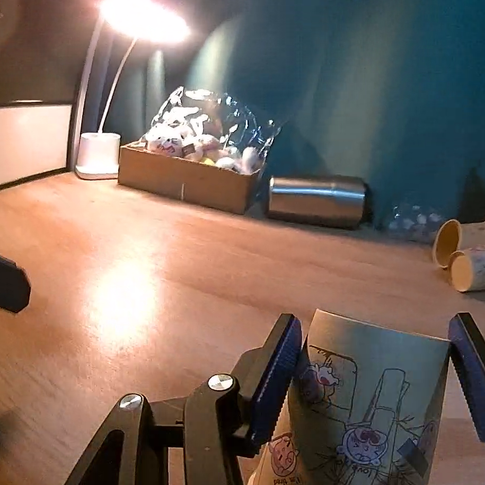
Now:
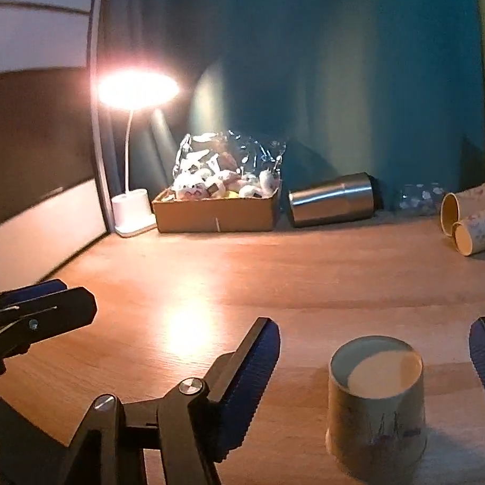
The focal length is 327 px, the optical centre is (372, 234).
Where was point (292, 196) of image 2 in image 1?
[273, 181]
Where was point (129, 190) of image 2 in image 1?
[102, 130]
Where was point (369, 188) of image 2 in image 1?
[361, 195]
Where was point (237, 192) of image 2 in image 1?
[214, 161]
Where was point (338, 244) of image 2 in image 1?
[314, 246]
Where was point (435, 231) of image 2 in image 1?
[425, 260]
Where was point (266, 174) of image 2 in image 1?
[252, 151]
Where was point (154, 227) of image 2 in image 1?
[115, 176]
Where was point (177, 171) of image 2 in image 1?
[157, 120]
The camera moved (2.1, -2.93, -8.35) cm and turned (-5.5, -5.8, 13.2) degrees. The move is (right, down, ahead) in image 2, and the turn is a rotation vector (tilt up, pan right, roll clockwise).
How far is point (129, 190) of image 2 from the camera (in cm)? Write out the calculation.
Same point in image 1: (102, 130)
Lens distortion: too large to triangulate
Depth ≈ 58.6 cm
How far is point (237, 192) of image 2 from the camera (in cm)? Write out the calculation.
Same point in image 1: (214, 161)
Lens distortion: too large to triangulate
Depth ≈ 57.2 cm
